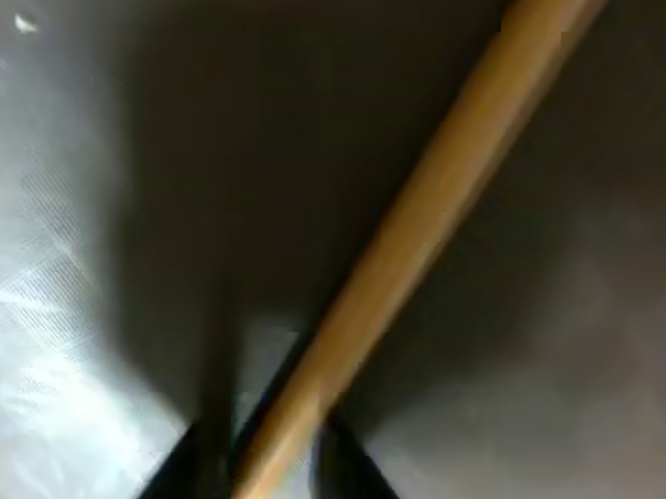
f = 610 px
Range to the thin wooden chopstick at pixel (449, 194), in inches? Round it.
3 inches.
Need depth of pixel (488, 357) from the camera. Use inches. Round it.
4 inches.
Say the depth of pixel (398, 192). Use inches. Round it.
3 inches.
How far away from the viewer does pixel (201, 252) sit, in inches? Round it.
3 inches.
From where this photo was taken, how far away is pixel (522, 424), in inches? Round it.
4 inches.
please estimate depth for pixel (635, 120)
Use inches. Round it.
3 inches.
